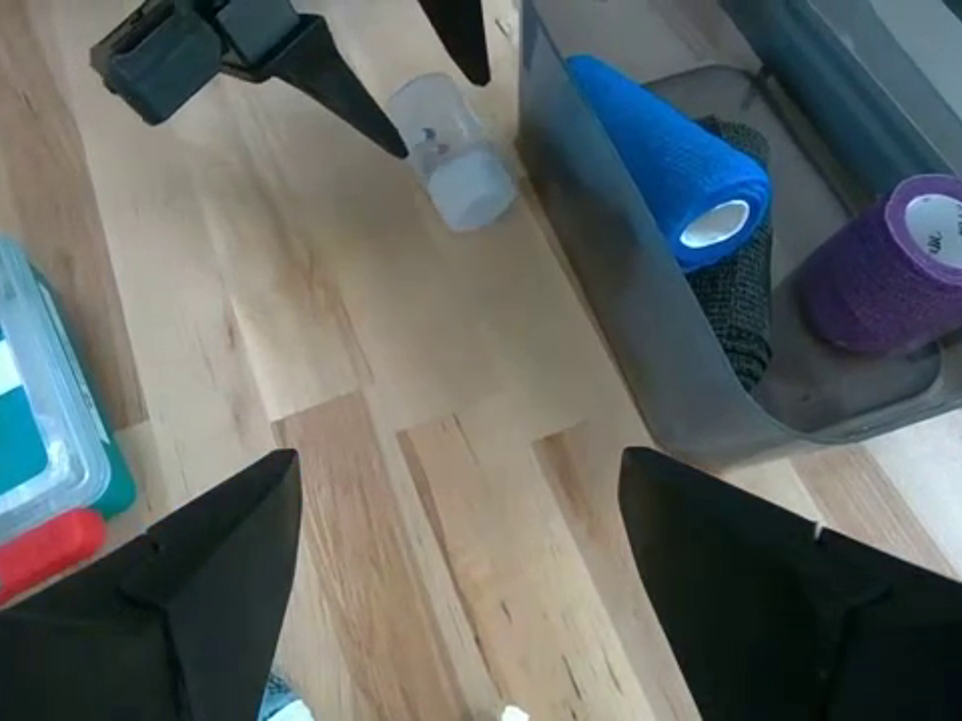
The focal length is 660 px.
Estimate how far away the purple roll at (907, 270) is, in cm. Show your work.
Physical size ≈ 5.2 cm
Opposite edges: (863, 213), (955, 330)
Size in the image = √((955 - 863)² + (330 - 213)²) = 149 px
Distance = focal length · physical size / size in the image = 660 · 5.2 / 149 = 23.0 cm
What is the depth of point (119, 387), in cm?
26.2
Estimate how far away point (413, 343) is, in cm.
26.6
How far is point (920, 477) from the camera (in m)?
0.241
